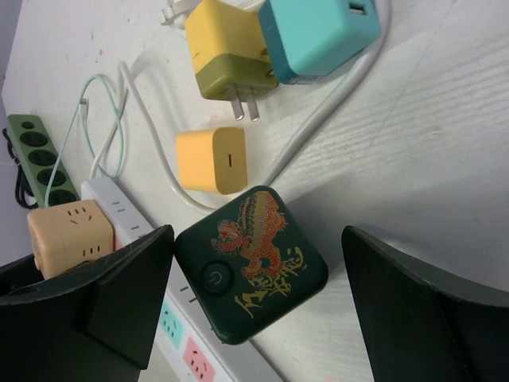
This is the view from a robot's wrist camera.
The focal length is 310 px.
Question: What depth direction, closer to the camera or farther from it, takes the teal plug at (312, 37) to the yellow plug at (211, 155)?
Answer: farther

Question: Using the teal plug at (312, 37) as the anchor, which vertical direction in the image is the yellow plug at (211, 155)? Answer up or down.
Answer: down

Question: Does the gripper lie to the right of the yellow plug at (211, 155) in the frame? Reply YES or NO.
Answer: YES

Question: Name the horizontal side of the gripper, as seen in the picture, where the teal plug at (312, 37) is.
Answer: right

